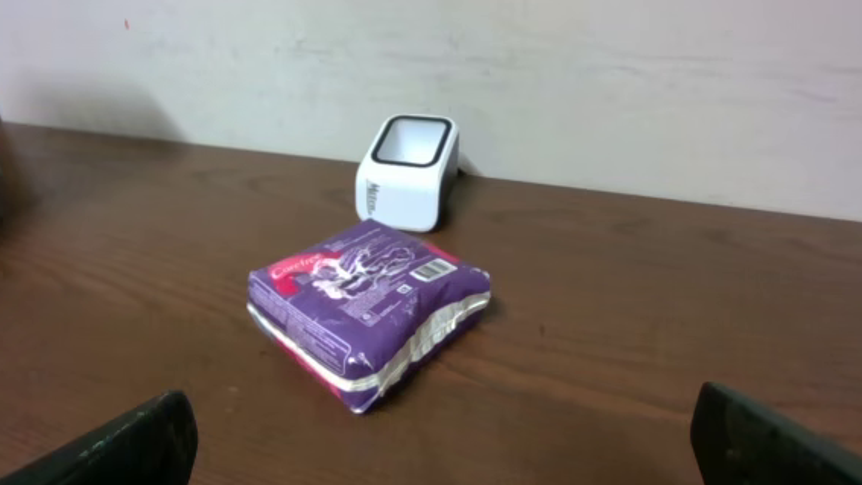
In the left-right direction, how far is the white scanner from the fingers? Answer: left: 0.031 m
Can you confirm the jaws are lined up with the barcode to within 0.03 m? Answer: no
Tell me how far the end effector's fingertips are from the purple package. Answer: about 0.217 m
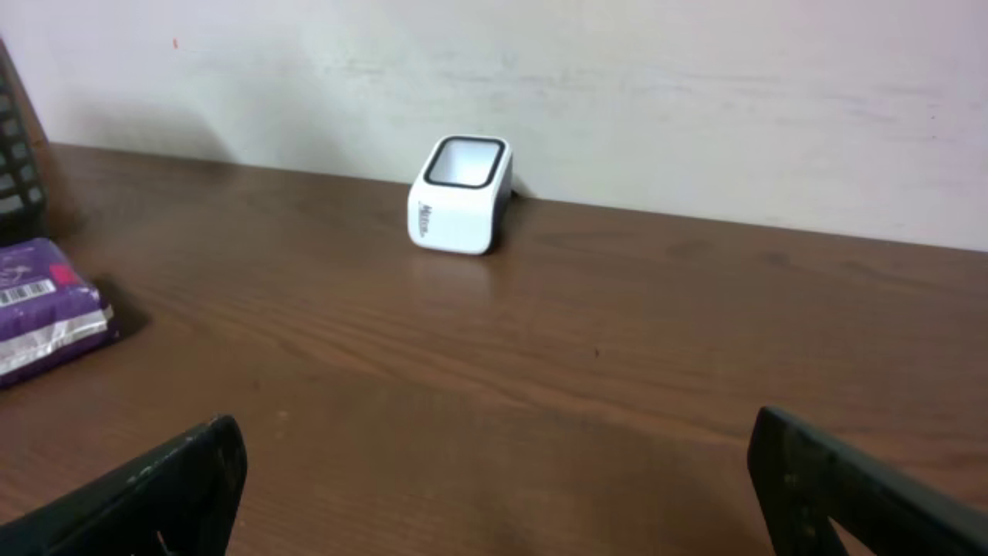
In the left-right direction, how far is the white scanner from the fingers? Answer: left: 0.031 m
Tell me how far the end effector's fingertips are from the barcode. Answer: about 0.428 m
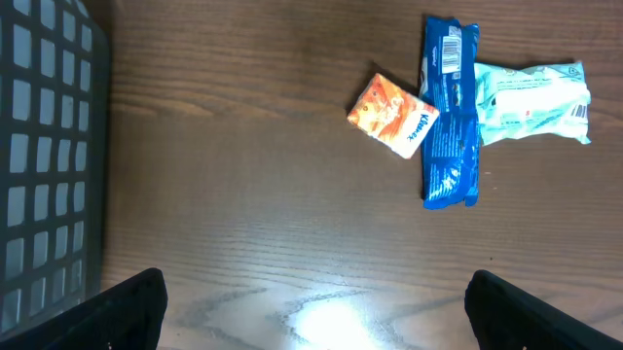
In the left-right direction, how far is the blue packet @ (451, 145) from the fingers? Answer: right: 0.129 m
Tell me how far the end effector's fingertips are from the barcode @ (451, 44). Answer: about 0.286 m
